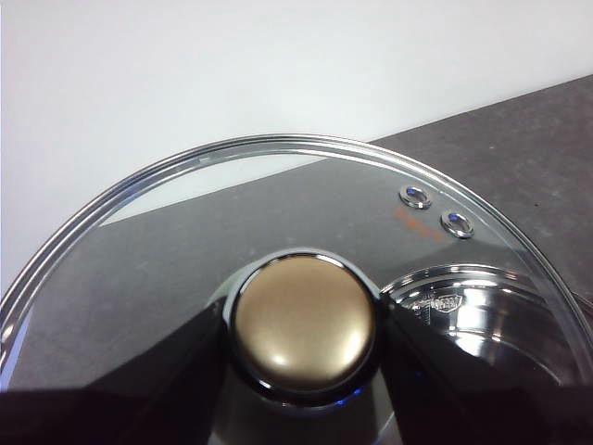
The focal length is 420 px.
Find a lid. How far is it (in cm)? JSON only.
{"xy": [299, 232], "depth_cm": 63.5}
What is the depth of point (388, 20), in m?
0.738
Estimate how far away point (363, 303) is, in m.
0.110
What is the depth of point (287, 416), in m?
0.108
